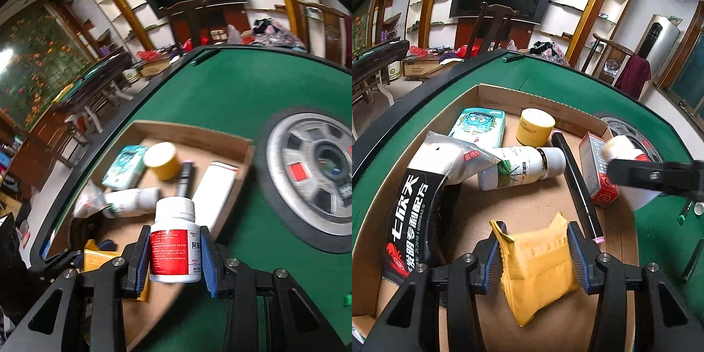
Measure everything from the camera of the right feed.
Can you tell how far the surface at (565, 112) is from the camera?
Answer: 22.0cm.
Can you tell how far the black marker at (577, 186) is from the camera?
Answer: 16.0cm.
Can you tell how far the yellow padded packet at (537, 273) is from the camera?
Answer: 9.0cm.
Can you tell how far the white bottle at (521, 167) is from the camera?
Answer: 13.3cm.
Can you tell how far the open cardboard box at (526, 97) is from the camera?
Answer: 21.3cm.
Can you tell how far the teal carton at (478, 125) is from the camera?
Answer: 16.7cm.
